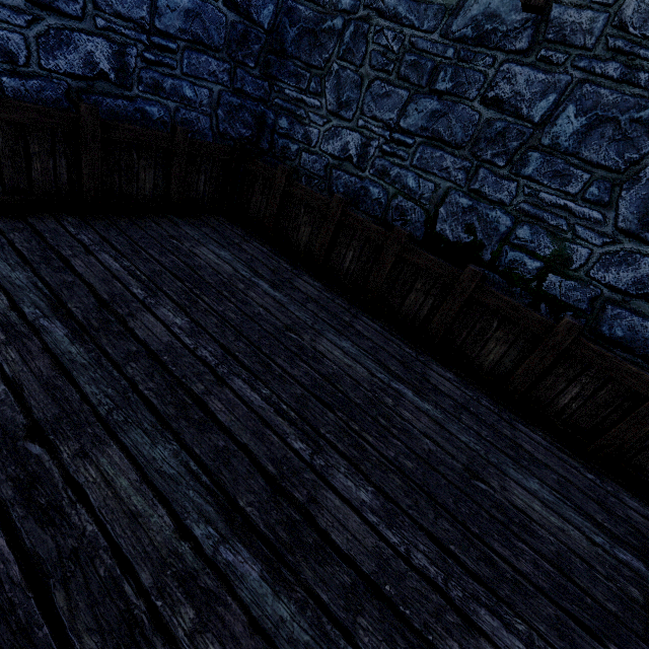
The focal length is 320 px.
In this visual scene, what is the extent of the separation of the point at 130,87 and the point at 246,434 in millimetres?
3840

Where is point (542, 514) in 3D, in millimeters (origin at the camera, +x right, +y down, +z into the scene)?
(1630, 1425, 2432)

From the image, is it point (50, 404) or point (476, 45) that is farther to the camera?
point (476, 45)

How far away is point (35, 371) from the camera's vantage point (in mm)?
1957

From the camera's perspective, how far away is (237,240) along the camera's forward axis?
4.59 meters

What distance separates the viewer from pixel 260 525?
5.57 ft

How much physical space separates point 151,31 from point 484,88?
344 cm

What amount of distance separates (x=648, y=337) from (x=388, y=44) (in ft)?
13.3

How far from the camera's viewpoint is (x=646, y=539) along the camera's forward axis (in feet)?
8.52

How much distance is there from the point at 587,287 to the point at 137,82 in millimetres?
5127

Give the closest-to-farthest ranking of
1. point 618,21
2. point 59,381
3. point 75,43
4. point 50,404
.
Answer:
1. point 50,404
2. point 59,381
3. point 618,21
4. point 75,43

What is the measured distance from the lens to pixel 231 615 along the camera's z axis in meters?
1.38

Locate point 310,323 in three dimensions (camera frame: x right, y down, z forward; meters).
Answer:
(-0.15, -0.01, 3.48)

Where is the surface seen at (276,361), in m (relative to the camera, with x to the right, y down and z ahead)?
(-0.42, 0.32, 2.80)

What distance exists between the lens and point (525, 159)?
10.6 feet

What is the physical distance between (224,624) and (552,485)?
2.72 m

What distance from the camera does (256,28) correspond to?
13.3 feet

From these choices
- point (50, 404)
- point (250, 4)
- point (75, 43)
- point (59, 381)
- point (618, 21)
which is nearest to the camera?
point (50, 404)

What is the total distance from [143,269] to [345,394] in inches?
91.6

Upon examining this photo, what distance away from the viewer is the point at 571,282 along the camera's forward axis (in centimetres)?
328

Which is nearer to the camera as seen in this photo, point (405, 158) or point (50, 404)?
point (50, 404)

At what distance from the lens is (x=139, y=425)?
191 cm
